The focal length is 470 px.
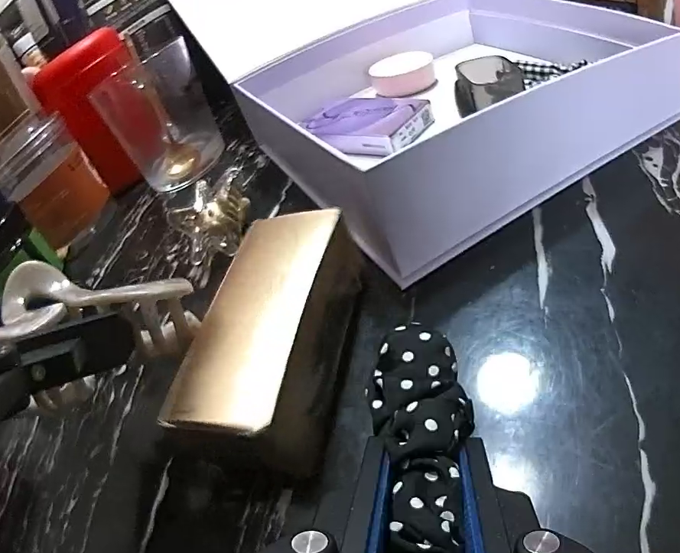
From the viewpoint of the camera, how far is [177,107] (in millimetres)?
330

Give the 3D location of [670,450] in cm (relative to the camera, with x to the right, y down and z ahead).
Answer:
(10.0, 5.2, 11.2)

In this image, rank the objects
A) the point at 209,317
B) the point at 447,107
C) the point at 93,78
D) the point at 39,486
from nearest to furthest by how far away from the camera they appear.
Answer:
the point at 209,317
the point at 39,486
the point at 447,107
the point at 93,78

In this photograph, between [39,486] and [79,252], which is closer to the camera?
[39,486]

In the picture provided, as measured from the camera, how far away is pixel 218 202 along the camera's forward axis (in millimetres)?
251

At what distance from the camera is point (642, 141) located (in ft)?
0.721

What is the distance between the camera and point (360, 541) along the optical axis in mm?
76

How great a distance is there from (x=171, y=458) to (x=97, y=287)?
0.183 metres

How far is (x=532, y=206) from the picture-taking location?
0.208 metres

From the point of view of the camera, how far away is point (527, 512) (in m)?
0.082

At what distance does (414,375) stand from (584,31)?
29.1 centimetres

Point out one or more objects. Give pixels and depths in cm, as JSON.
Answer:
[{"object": "polka-dot scrunchie", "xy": [424, 455], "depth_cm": 10.4}, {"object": "open lilac box", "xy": [512, 187], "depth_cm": 19.7}]

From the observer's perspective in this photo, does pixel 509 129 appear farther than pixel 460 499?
Yes

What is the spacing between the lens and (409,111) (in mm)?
281

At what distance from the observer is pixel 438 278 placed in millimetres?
198

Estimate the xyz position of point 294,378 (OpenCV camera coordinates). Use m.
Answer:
(-0.015, 0.032, 0.147)

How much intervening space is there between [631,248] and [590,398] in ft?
0.251

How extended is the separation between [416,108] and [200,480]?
0.240 metres
